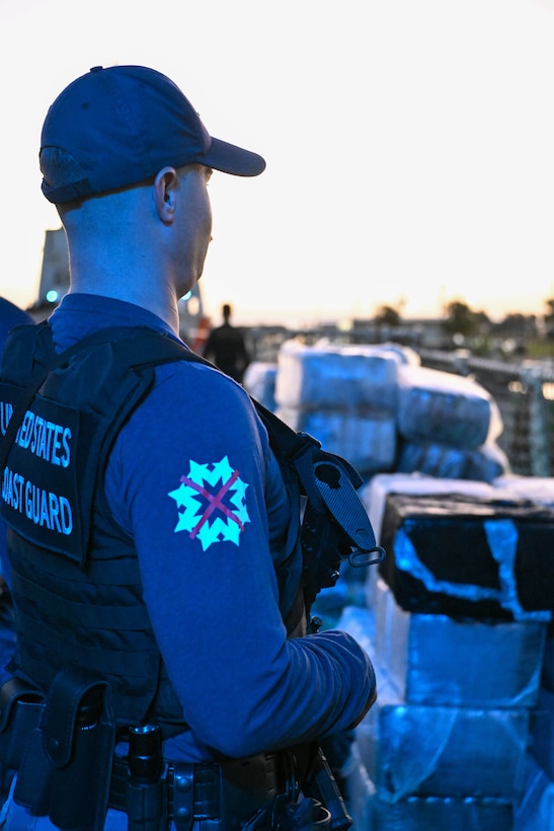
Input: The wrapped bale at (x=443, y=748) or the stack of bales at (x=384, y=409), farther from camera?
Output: stack of bales
